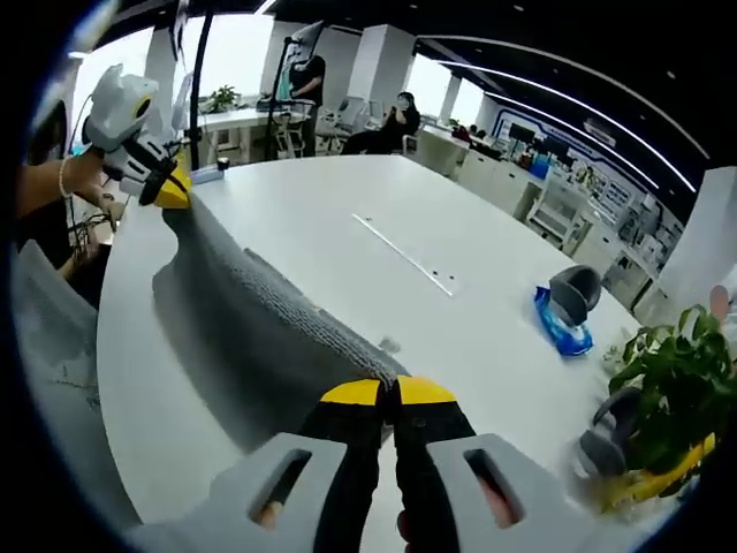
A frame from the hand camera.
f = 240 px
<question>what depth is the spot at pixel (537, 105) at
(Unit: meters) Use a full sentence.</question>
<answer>In this image, the depth of the spot at pixel (537, 105) is roughly 4.4 meters.</answer>
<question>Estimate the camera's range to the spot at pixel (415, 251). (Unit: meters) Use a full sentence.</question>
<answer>The distance from the camera to the spot at pixel (415, 251) comes out to 0.5 meters.</answer>
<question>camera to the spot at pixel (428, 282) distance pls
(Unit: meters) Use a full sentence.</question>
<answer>The distance from the camera to the spot at pixel (428, 282) comes out to 0.4 meters.</answer>
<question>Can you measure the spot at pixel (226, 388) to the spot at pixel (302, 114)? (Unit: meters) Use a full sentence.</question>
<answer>The distance of the spot at pixel (226, 388) from the spot at pixel (302, 114) is about 2.5 meters.</answer>
